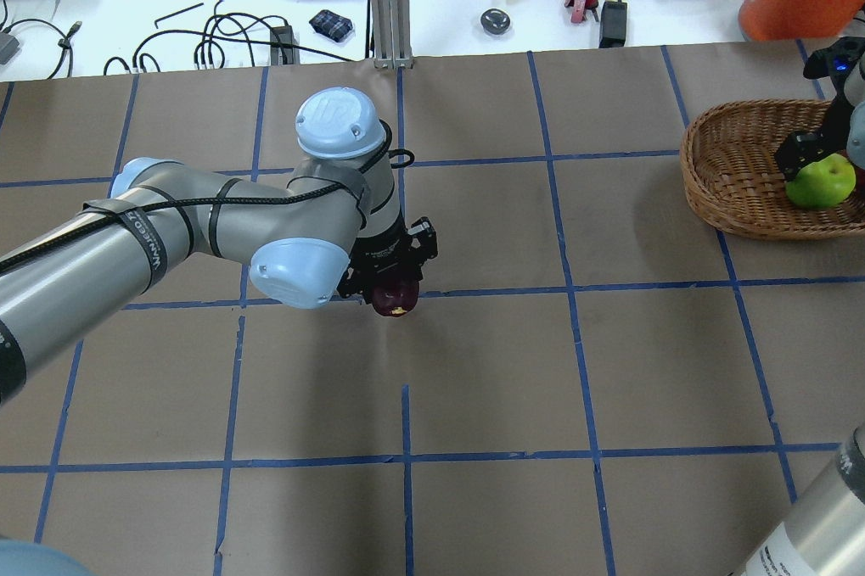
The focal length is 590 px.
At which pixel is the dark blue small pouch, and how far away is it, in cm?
(332, 25), 120.8 cm
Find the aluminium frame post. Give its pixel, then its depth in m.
(390, 19), 0.972 m
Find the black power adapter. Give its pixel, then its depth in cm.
(612, 30), 115.2 cm
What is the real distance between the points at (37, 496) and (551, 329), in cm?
73.9
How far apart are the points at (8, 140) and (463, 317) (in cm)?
86.8
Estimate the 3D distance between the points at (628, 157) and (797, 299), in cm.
32.4
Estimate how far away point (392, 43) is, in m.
1.018
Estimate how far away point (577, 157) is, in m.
0.970
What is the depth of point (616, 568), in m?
0.718
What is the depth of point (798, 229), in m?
0.826
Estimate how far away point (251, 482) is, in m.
0.783
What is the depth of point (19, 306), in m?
0.363
